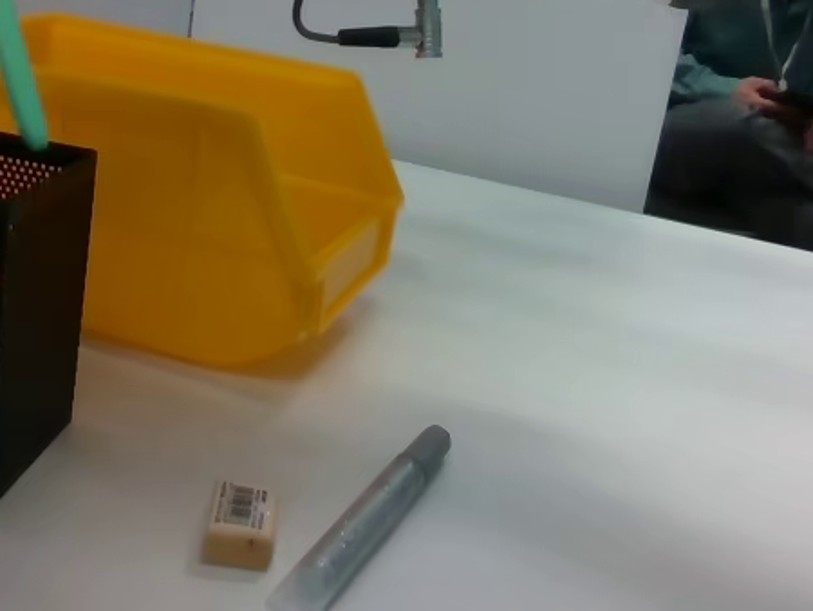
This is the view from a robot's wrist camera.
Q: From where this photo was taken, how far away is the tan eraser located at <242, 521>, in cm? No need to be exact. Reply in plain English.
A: From where the picture was taken, the tan eraser located at <242, 521> is about 36 centimeters away.
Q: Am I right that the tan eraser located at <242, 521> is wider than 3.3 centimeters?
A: No
